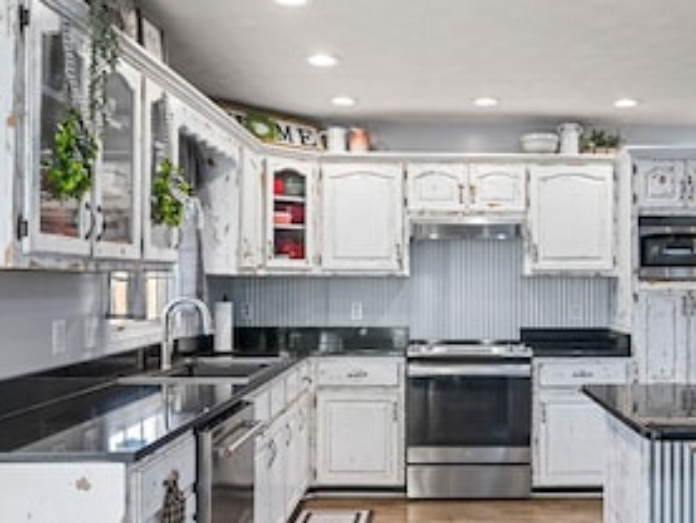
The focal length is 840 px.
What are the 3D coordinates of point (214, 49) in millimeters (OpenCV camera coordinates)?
(-588, -962, 3949)

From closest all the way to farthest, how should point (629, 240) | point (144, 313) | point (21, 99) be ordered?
point (21, 99), point (144, 313), point (629, 240)

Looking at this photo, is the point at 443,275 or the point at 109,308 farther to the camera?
the point at 443,275

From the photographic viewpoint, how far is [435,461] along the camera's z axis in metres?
5.02

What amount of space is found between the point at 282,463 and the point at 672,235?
271cm

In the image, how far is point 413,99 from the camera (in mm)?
4929

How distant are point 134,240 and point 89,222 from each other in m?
0.37

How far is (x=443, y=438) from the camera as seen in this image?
16.5 feet

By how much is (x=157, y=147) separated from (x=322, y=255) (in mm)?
2154

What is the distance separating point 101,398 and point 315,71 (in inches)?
79.2

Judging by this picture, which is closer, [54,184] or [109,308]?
[54,184]

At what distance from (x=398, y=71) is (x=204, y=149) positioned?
1.04 m

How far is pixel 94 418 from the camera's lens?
2.73m

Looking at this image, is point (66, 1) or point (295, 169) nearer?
point (66, 1)

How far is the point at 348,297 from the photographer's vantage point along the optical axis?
567 cm

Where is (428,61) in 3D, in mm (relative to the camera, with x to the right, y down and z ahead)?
(397, -961, 4063)

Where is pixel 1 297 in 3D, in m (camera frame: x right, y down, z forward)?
(-1.06, 0.11, 2.78)

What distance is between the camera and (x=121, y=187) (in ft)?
9.57

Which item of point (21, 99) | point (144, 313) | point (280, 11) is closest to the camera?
point (21, 99)

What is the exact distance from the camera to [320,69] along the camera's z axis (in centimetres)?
430

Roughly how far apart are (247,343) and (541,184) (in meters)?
2.14

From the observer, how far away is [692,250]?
16.4 ft

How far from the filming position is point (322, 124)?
224 inches
